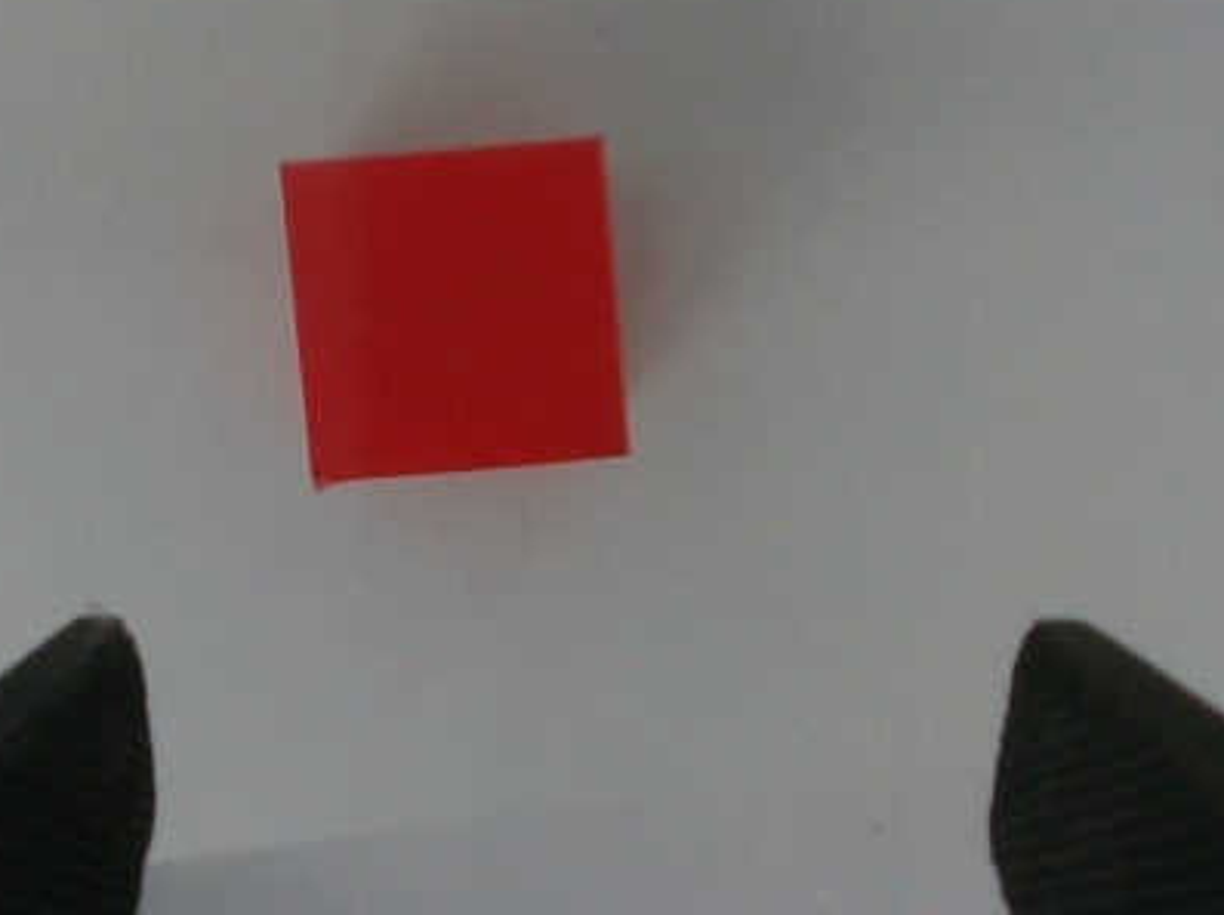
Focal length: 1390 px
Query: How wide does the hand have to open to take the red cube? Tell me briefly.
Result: In reality, the red cube is 4.8 centimetres wide.
